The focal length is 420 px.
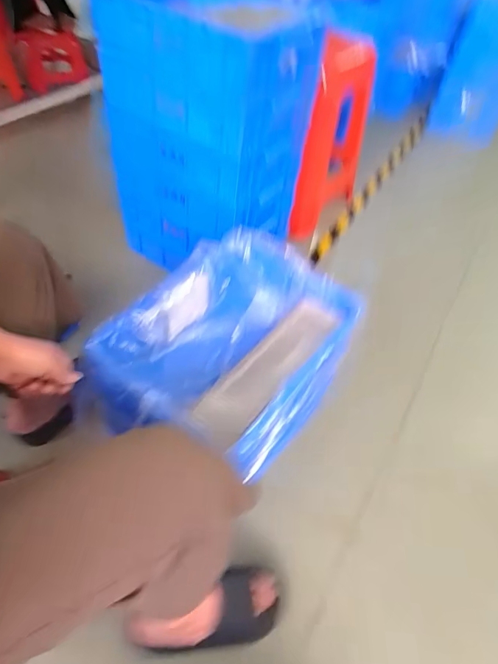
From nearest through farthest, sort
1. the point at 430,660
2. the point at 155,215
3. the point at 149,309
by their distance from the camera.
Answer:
the point at 149,309, the point at 430,660, the point at 155,215

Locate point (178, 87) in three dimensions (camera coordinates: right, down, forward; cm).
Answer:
(-13.7, -46.7, 81.6)

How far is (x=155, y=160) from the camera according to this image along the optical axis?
1020 mm

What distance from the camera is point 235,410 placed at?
728 millimetres

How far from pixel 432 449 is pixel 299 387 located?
21.95 inches

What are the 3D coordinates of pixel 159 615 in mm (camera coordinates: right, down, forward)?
(-106, 336, 473)

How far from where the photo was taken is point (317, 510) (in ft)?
3.050

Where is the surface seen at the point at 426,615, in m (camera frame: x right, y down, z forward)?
(0.358, 0.573, 0.838)

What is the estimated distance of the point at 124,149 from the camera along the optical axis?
1057mm

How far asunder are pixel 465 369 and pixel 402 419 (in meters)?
0.211

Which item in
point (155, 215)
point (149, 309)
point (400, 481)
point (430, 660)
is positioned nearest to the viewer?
point (149, 309)

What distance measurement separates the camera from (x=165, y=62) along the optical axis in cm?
78.1

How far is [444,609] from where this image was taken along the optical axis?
846 mm

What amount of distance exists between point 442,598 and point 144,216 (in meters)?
1.154

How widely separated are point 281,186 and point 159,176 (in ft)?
1.002

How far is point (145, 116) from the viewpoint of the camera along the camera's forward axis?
3.081ft

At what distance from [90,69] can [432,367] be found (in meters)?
2.014

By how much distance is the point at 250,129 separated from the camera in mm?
888

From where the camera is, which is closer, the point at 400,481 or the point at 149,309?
the point at 149,309

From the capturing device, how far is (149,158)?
3.370 feet

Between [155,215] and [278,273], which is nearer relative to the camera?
[278,273]

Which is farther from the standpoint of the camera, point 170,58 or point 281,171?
point 281,171

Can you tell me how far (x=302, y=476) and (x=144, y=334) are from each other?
53.6 cm
